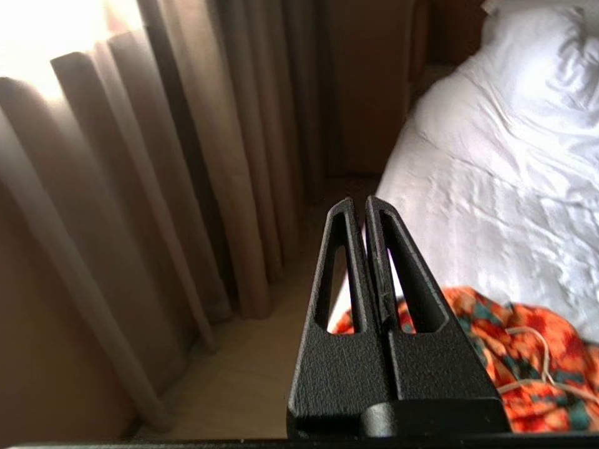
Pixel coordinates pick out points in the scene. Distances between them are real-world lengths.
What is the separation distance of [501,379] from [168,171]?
32.95 inches

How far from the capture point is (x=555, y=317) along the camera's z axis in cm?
71.7

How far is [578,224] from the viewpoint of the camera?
3.300ft

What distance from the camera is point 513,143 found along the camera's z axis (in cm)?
117.0

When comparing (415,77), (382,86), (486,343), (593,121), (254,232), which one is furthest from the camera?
(382,86)

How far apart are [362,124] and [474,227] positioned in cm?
130.5

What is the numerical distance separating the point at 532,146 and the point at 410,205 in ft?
1.30

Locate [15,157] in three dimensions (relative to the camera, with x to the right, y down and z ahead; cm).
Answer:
(-40.1, -9.5, 59.3)

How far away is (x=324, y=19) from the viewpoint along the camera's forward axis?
196.6 centimetres

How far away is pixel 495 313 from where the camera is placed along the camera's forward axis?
0.74m

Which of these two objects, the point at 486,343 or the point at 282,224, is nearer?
the point at 486,343

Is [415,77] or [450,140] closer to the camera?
[450,140]

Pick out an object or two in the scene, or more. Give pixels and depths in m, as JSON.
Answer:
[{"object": "shirt", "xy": [525, 361], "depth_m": 0.676}]

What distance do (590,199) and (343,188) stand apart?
140.9 cm

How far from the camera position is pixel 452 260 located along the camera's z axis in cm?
94.7

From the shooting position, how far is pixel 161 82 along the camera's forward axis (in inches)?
37.57

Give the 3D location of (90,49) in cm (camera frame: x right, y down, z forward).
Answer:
(-35.6, -29.9, 71.1)

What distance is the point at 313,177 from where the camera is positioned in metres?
2.17
